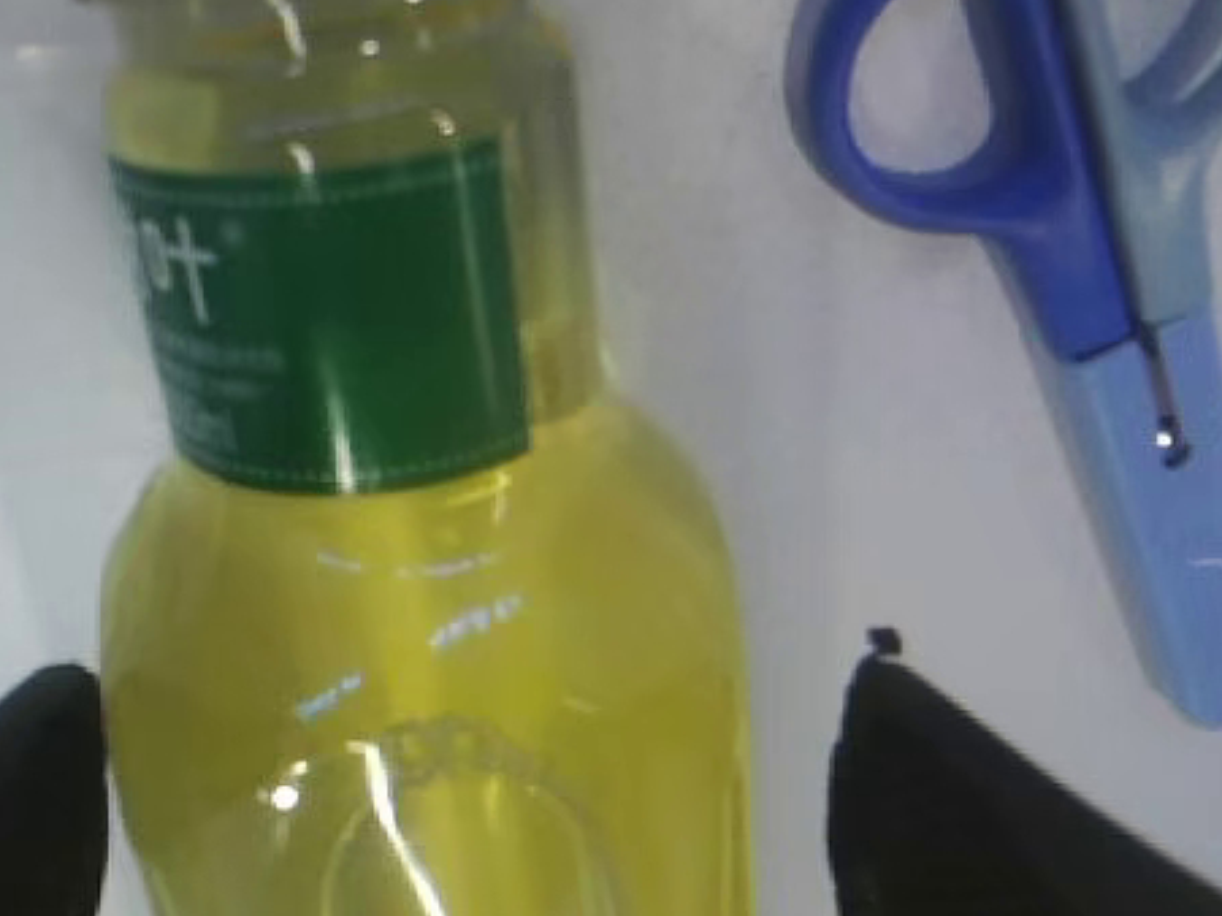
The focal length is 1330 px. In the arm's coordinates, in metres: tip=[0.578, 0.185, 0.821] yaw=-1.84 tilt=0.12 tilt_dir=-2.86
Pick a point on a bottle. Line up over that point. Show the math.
Bottle: at (426, 705)
Spot straight below the gripper: (479, 797)
Offset right in the image ≈ -0.005 m
Offset up in the image ≈ 0.015 m
Image right, in the arm's axes = (cos(yaw), sin(yaw)) = (cos(-1.84), sin(-1.84)) = (-0.266, -0.964)
Image up, in the arm's axes = (-sin(yaw), cos(yaw)) = (0.964, -0.266)
Move = offset right × image right + offset up × image up = -0.005 × (-0.266, -0.964) + 0.015 × (0.964, -0.266) = (0.016, 0.001) m
Target = tip + move = (0.578, 0.185) + (0.016, 0.001) = (0.594, 0.186) m
Distance to move = √(0.016² + 0.001²) = 0.016 m
Already lined up (within 0.02 m)? 0.016 < 0.02, so yes
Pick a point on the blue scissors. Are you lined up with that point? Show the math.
Blue scissors: at (1082, 191)
Spot straight below the gripper: (479, 797)
Offset right in the image ≈ 0.069 m
Offset up in the image ≈ 0.040 m
Image right, in the arm's axes = (cos(yaw), sin(yaw)) = (cos(-1.84), sin(-1.84)) = (-0.266, -0.964)
Image up, in the arm's axes = (-sin(yaw), cos(yaw)) = (0.964, -0.266)
Move = offset right × image right + offset up × image up = 0.069 × (-0.266, -0.964) + 0.040 × (0.964, -0.266) = (0.020, -0.077) m
Target = tip + move = (0.578, 0.185) + (0.020, -0.077) = (0.598, 0.108) m
Distance to move = √(0.020² + (-0.077)²) = 0.080 m
Lined up (within 0.02 m)? 0.080 ≥ 0.02, so no
